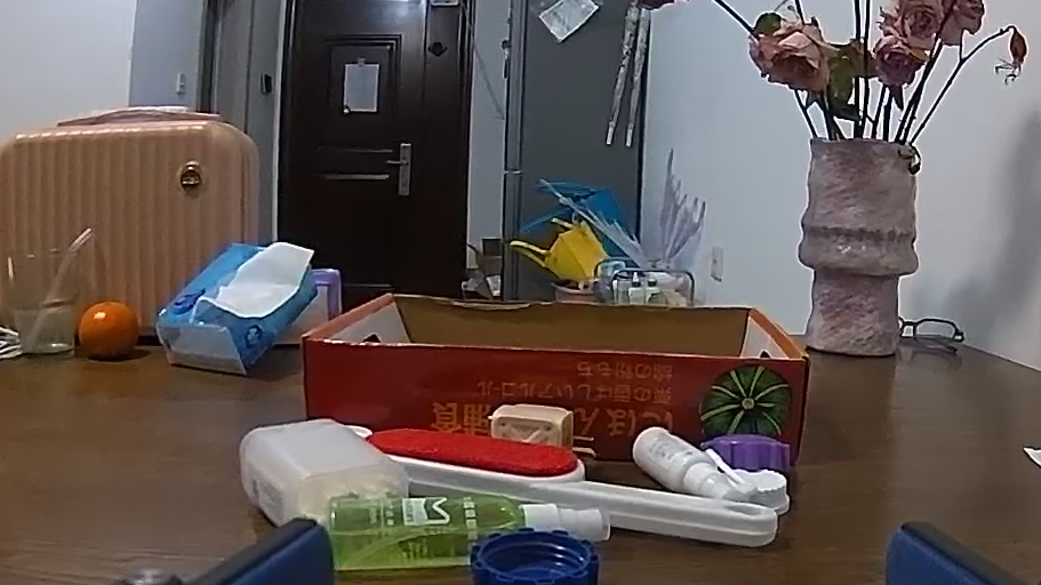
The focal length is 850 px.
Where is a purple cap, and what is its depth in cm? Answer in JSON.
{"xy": [754, 449], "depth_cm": 48.4}
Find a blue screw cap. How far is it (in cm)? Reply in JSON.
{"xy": [534, 569], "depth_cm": 34.5}
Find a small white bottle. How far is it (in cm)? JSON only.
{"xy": [680, 461], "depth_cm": 47.0}
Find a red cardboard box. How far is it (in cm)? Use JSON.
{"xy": [554, 378], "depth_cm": 53.2}
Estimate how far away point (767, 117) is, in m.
1.94
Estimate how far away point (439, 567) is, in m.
0.37
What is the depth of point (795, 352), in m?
0.56
